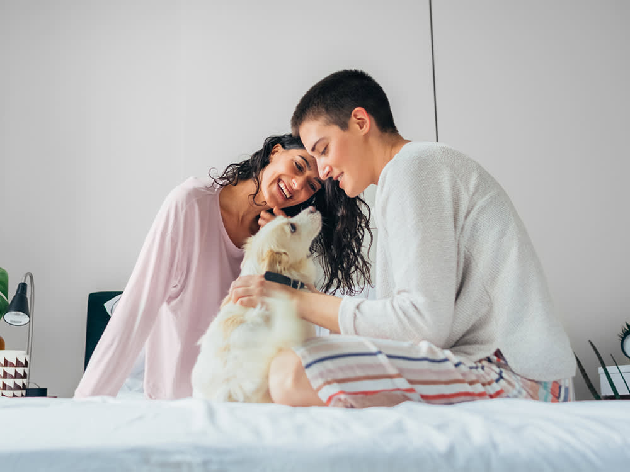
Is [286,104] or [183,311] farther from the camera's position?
[286,104]

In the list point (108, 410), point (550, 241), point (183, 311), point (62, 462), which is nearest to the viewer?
point (62, 462)

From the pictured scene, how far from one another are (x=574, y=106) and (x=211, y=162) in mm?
1530

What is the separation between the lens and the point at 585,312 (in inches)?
81.7

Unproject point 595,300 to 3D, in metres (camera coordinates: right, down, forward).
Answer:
(1.11, 0.26, 2.08)

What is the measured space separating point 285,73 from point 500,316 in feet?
5.17

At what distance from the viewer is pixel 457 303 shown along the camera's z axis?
0.95 metres

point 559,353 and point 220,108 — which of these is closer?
point 559,353

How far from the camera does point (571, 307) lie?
2080mm

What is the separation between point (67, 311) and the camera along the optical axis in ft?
7.54

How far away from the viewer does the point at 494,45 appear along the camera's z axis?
2.21 meters

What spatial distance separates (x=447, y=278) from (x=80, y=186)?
1.99m

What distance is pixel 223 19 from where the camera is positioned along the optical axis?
2.28 meters

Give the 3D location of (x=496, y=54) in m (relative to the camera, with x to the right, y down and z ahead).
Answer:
(0.76, -0.77, 2.21)

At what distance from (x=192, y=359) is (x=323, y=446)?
97cm

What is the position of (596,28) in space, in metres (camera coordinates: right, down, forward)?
(1.21, -0.89, 2.24)

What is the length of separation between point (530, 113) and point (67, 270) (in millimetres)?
2100

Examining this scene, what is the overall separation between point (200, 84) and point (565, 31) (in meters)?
1.58

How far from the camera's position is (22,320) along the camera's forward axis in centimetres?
195

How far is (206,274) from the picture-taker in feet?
5.09

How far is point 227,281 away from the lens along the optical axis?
1546mm

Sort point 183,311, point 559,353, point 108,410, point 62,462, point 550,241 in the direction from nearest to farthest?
point 62,462
point 108,410
point 559,353
point 183,311
point 550,241

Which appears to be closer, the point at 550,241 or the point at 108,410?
the point at 108,410
